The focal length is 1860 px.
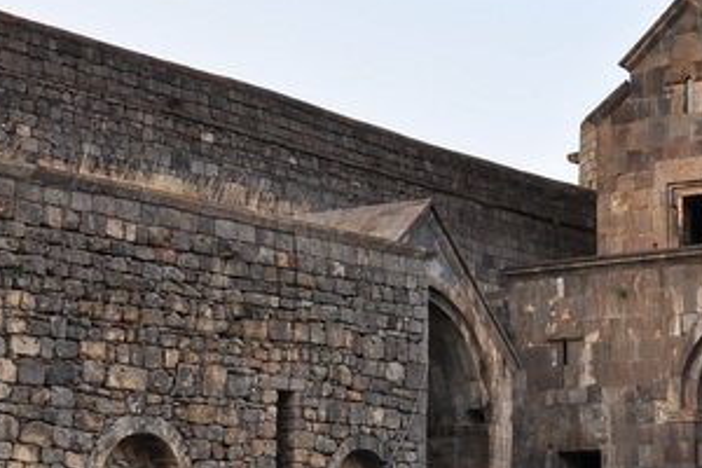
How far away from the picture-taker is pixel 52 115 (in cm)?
2198

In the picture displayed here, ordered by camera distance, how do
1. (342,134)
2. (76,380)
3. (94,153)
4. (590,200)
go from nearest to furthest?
(76,380) → (94,153) → (342,134) → (590,200)

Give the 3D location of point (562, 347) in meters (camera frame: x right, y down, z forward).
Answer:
(3.02, 1.62, 26.45)

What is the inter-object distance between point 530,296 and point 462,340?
311 cm

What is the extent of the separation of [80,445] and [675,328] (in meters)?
11.5

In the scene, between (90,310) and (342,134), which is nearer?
(90,310)

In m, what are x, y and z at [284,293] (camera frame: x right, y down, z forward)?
(-0.65, 0.58, 18.22)

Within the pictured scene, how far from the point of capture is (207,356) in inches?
683

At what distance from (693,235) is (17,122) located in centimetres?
1167

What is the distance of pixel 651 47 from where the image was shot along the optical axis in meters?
29.0

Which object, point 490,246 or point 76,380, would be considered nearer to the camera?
point 76,380

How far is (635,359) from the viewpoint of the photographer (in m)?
25.7

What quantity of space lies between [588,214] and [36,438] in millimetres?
16949

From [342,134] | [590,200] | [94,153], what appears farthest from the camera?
[590,200]

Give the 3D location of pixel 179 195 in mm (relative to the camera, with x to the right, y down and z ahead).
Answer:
(-1604, -362, 17437)

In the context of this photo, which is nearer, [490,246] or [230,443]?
[230,443]

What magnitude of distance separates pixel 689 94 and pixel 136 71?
954 cm

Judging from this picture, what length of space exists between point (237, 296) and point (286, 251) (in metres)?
0.84

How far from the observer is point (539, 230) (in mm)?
29799

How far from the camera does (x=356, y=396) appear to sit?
62.0ft

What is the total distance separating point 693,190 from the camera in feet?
92.8

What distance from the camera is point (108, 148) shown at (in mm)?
22512

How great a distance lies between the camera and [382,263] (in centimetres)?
1945
